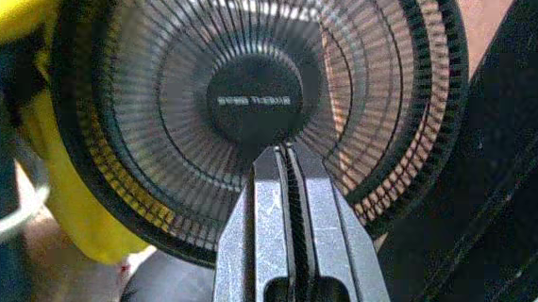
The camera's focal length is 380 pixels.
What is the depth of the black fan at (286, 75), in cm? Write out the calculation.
Real span ~ 35.0 cm
Edges: (52, 75), (466, 75)
Span in the image = 466 - 52 = 414 px
Distance from the camera = focal length * real span / span in the image = 380 * 35.0 / 414 = 32.1 cm
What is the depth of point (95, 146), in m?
0.36
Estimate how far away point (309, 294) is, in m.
0.07
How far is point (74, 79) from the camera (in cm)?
33.7
